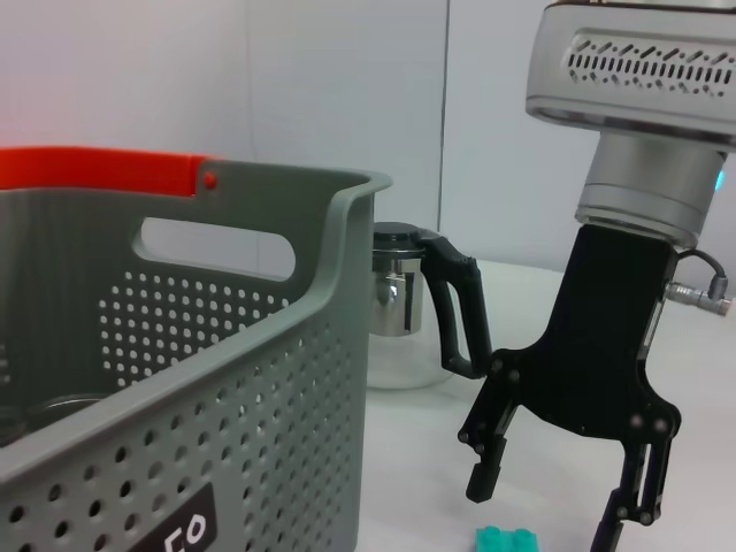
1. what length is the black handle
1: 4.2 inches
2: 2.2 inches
1
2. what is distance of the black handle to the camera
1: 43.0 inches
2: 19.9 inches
2
